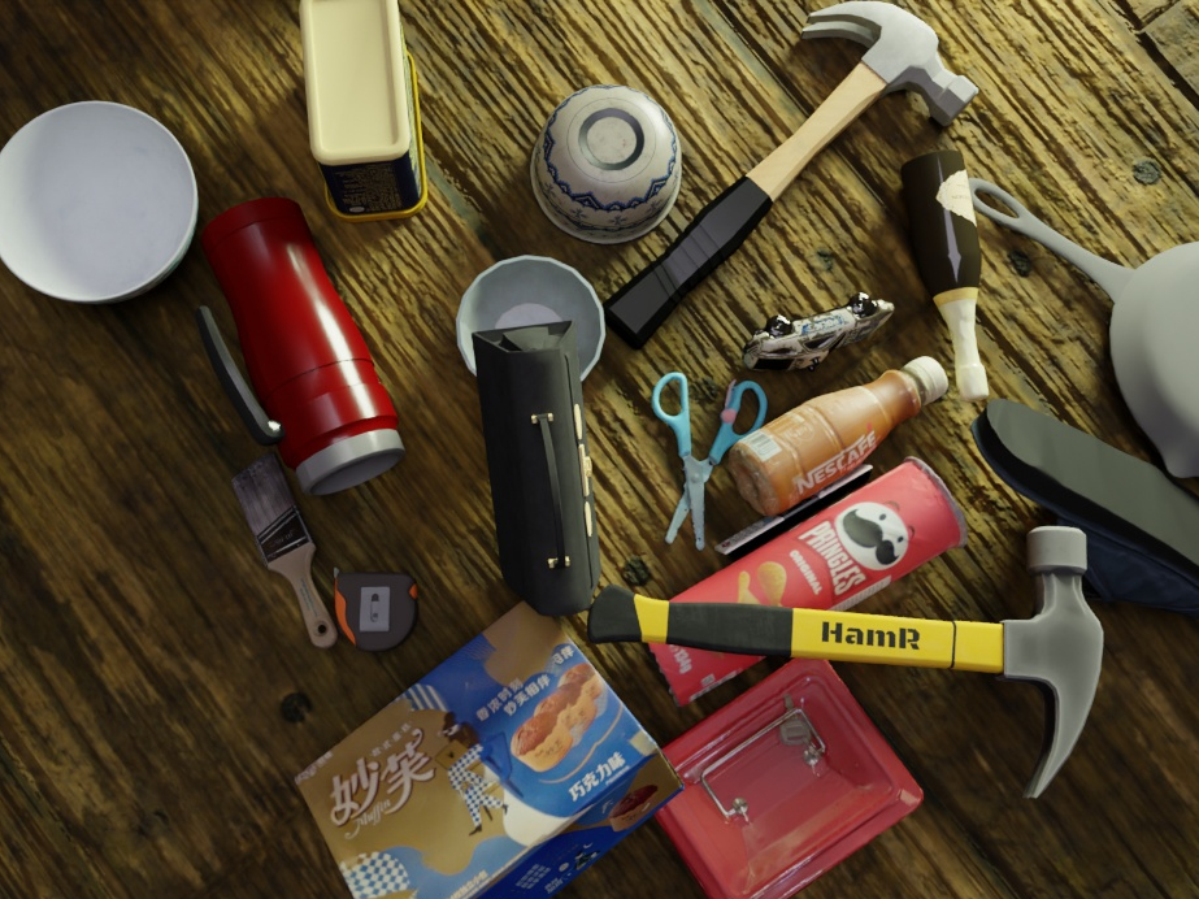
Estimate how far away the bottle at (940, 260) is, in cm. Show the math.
Edge pixels: (927, 153), (978, 401)
True size across the view ≈ 18.6 cm
Size in pixels = √((978 − 927)² + (401 − 153)²) = 253 px
Focal length ≈ 1190 px
Distance from the camera = focal length × true size / size in pixels = 1190 × 18.6 / 253 = 87.5 cm
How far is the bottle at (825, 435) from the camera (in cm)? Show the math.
Edge pixels: (738, 489), (943, 369)
True size across the view ≈ 17.0 cm
Size in pixels = √((943 − 738)² + (489 − 369)²) = 238 px
Distance from the camera = focal length × true size / size in pixels = 1190 × 17.0 / 238 = 85.0 cm
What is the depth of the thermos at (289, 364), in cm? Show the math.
Edge pixels: (223, 212), (355, 487)
True size across the view ≈ 21.3 cm
Size in pixels = √((355 − 223)² + (487 − 212)²) = 305 px
Distance from the camera = focal length × true size / size in pixels = 1190 × 21.3 / 305 = 83.1 cm
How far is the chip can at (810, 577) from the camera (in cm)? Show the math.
Edge pixels: (656, 661), (950, 492)
True size across the view ≈ 23.6 cm
Size in pixels = √((950 − 656)² + (661 − 492)²) = 339 px
Distance from the camera = focal length × true size / size in pixels = 1190 × 23.6 / 339 = 82.8 cm
